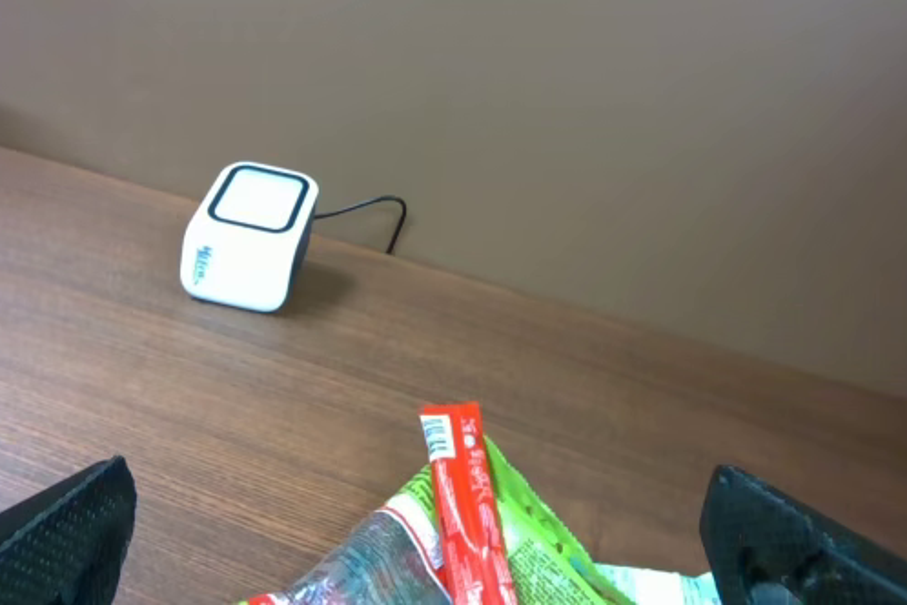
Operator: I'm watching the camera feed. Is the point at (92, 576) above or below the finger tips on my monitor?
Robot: below
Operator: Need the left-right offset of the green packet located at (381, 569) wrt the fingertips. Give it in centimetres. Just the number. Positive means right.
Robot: -1.7
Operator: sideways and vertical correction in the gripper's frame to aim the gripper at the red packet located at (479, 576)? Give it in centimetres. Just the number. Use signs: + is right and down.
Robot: +2.6, +15.4
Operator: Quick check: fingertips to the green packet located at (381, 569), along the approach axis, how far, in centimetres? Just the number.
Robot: 11.4
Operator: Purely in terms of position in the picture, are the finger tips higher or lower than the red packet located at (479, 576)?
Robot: higher
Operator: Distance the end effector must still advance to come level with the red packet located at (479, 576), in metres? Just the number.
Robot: 0.107
